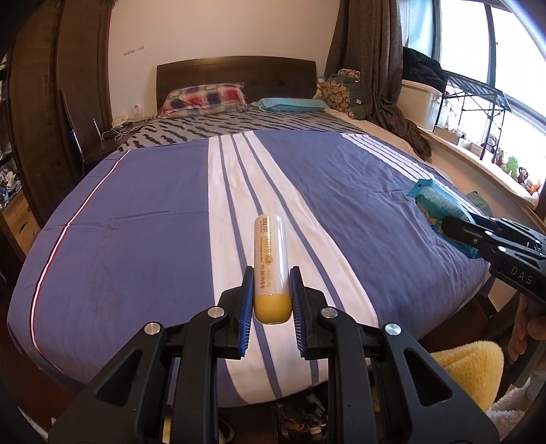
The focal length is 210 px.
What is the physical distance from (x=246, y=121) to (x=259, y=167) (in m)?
0.678

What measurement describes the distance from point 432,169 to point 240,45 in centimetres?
182.3

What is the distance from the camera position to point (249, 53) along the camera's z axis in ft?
4.812

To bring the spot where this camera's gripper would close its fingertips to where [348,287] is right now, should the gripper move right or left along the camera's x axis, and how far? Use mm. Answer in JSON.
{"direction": "right", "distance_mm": 105}

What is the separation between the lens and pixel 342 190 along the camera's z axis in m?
0.492

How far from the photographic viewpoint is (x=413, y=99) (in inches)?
41.56

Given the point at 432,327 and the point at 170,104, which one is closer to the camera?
the point at 432,327

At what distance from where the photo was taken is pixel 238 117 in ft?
4.005

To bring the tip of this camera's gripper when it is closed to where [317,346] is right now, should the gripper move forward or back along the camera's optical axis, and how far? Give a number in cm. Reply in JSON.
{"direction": "back", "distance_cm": 7.0}

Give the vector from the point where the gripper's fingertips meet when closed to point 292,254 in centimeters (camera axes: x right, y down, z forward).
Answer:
(3.0, 1.9, 19.5)

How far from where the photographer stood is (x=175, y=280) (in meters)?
0.274

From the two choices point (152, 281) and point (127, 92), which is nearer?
point (152, 281)

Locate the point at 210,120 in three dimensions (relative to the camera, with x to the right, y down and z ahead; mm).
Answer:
(-404, -642, 1200)

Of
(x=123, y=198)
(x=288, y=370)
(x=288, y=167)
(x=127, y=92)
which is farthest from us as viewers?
(x=127, y=92)

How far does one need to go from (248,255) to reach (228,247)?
3.8cm

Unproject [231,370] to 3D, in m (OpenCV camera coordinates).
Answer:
(-0.048, 0.172, 0.193)

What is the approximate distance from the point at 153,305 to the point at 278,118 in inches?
49.46

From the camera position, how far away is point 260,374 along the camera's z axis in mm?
198

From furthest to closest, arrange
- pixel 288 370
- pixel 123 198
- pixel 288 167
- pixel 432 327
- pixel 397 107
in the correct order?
1. pixel 397 107
2. pixel 288 167
3. pixel 123 198
4. pixel 432 327
5. pixel 288 370

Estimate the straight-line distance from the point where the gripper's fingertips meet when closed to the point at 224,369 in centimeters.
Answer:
16.0

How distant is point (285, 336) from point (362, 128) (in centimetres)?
139.3

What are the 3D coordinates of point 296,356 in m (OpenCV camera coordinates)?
(0.027, 0.161, 0.209)

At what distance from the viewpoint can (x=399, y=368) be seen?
0.041m

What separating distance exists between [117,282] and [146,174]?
40.9cm

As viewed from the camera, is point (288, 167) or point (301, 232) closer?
point (301, 232)

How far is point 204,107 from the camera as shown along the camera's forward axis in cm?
131.9

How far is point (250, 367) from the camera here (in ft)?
0.647
